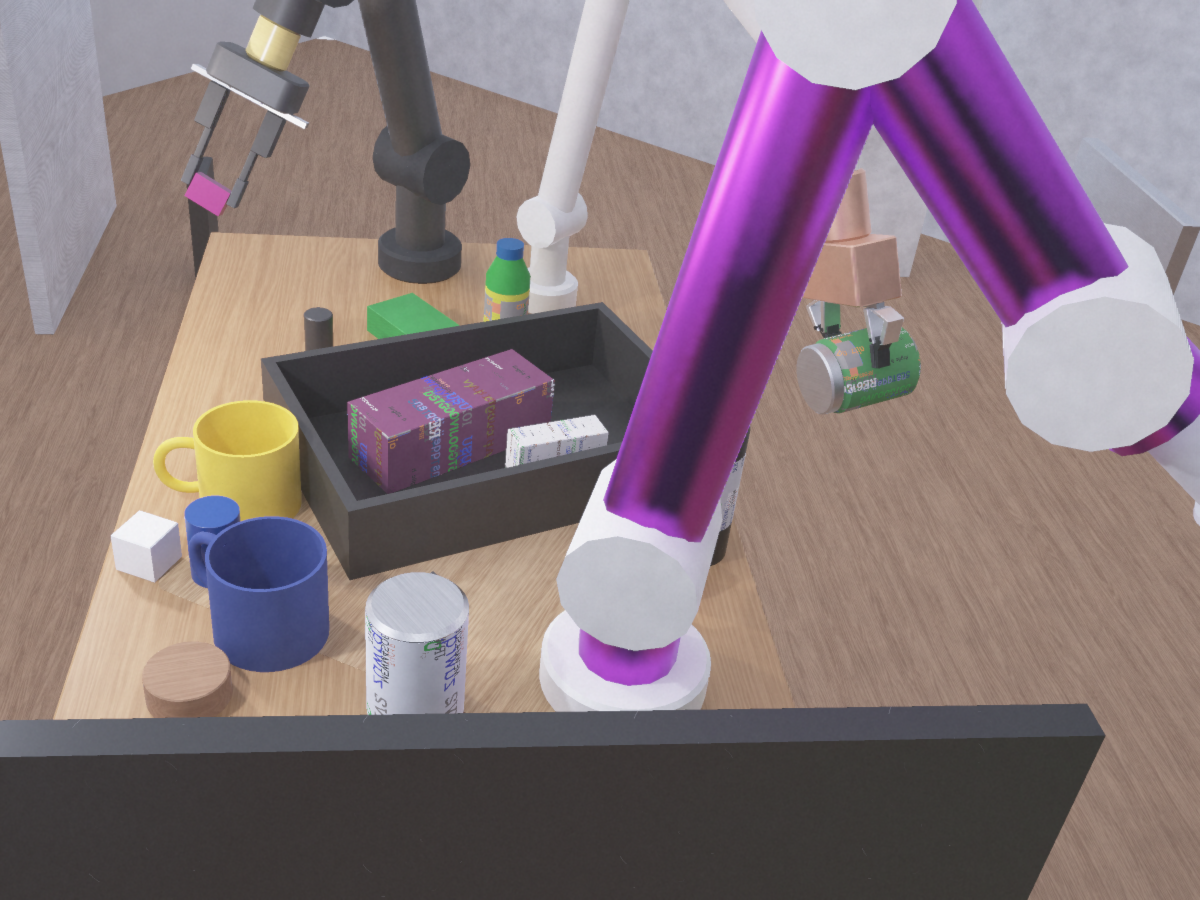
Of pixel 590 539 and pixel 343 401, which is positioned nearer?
pixel 590 539

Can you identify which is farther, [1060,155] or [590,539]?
[590,539]

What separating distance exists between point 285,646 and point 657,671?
289 mm

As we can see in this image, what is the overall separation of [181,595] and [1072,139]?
11.336ft

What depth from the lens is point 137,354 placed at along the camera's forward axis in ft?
10.145

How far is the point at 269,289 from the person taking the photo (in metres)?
1.481

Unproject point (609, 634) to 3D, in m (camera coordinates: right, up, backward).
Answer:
(0.007, -0.134, -0.905)

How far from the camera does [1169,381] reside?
71.7cm

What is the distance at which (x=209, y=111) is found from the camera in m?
1.235

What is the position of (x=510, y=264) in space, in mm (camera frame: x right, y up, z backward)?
(-98, 203, -1359)

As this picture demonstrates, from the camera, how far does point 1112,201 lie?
324.0 cm

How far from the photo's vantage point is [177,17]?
4.620m

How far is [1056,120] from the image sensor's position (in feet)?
12.449

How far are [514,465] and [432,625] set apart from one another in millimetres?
298

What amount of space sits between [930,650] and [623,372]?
1393 mm

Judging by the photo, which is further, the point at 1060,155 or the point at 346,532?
the point at 346,532

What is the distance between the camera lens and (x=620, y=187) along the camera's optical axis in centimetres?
426.3
